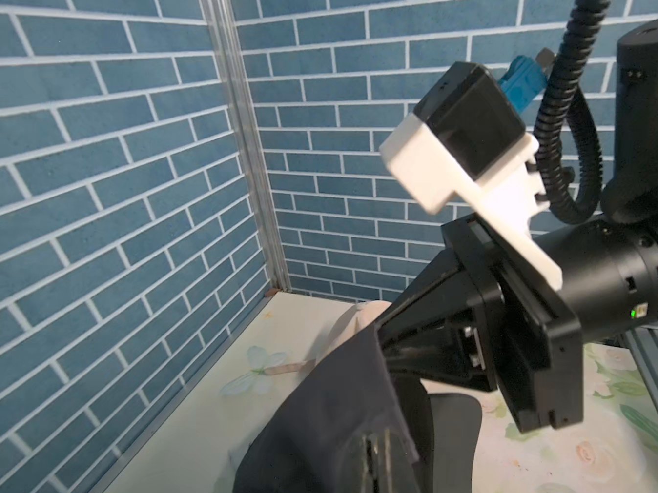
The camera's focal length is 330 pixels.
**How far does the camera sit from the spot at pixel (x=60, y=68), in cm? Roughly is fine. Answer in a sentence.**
The spot at pixel (x=60, y=68) has a depth from the camera of 43cm.

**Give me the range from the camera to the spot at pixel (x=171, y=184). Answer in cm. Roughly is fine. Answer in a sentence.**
In camera coordinates, the spot at pixel (x=171, y=184) has a depth of 57cm.

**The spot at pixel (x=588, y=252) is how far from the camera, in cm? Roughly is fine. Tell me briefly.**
The depth of the spot at pixel (x=588, y=252) is 14cm.

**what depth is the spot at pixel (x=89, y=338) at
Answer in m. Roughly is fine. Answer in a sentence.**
From the viewpoint of this photo, the spot at pixel (x=89, y=338) is 0.48m away.

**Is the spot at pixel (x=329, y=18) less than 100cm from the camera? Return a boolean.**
True

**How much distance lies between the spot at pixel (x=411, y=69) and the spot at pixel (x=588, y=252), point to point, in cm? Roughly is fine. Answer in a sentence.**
The actual distance between the spot at pixel (x=411, y=69) and the spot at pixel (x=588, y=252) is close to 46cm.

